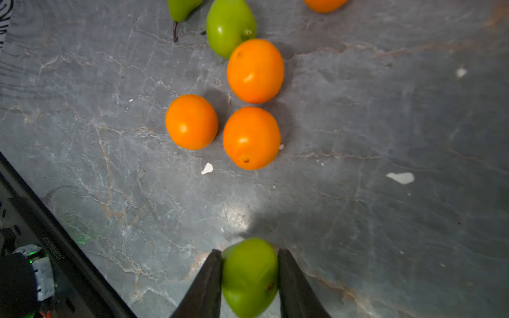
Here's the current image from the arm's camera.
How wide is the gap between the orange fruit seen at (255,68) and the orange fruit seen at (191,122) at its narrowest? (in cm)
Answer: 1.8
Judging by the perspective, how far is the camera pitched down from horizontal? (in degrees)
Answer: 72
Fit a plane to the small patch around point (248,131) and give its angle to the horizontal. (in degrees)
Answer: 15
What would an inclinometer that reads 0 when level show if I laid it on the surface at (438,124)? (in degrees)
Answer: 0
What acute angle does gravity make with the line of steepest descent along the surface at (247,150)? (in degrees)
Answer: 68
